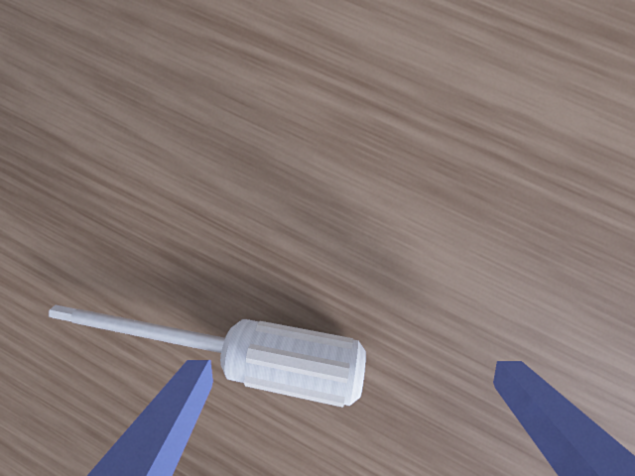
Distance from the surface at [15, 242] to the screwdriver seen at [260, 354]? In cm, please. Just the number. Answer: 12.4
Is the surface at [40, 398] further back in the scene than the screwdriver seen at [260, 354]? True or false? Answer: true
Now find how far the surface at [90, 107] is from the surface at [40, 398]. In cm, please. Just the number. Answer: 12.9
